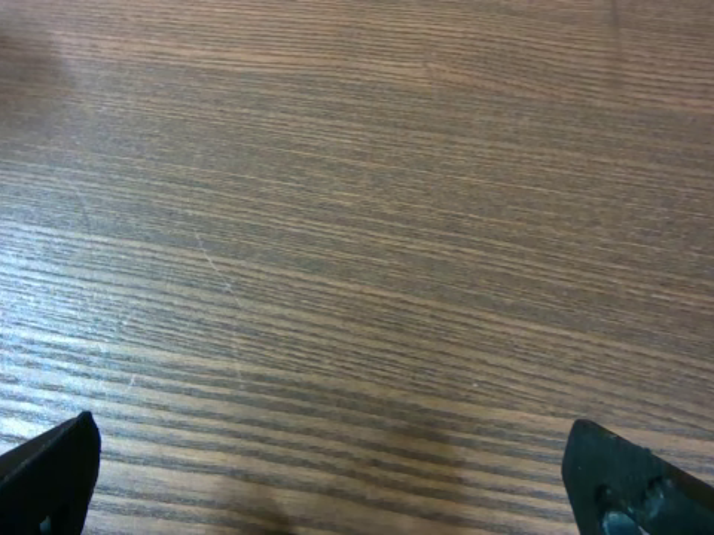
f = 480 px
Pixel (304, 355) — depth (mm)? Somewhere near 143 mm.
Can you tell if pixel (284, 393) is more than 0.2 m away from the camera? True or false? False.
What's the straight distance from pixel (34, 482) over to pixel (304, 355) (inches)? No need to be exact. Just about 3 in.
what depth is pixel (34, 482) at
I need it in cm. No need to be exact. I'd estimate 7 cm.
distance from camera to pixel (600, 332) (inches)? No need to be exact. The camera is 6 in from pixel (600, 332).
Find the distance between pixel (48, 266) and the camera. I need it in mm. 154 mm or so.
